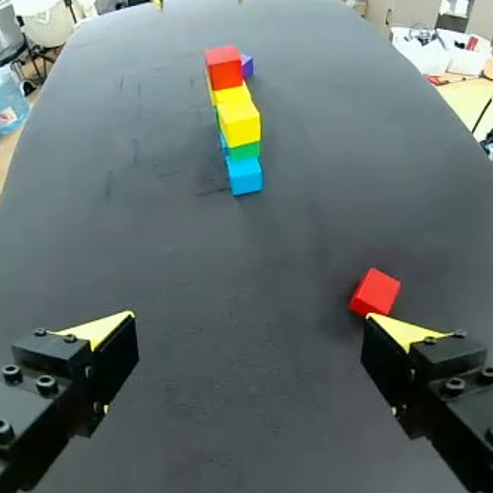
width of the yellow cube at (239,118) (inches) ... 1.3
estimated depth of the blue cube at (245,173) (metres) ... 0.301
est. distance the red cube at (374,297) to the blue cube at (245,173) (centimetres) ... 16.3
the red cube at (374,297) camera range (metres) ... 0.227
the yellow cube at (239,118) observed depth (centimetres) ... 25.7
